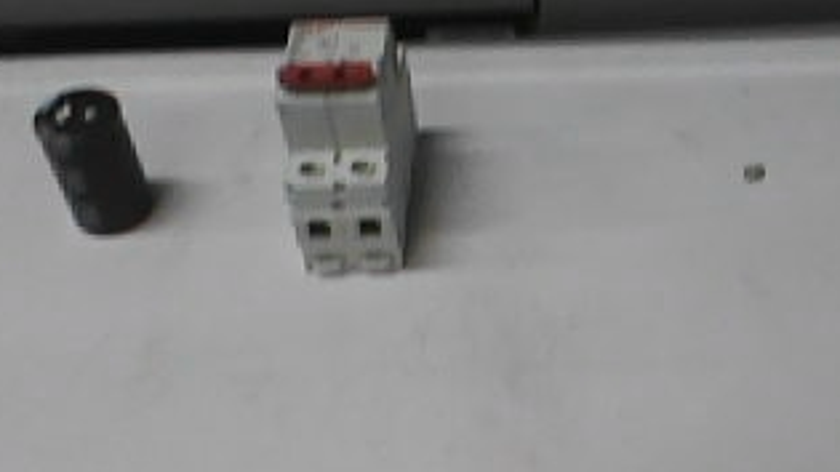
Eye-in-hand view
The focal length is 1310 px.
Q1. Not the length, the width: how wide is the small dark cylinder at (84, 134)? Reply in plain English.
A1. I'd put it at 1.1in.

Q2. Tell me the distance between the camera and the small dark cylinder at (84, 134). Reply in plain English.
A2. The small dark cylinder at (84, 134) sits about 18.1in away.

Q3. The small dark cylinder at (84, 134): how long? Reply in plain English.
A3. About 2.1in.

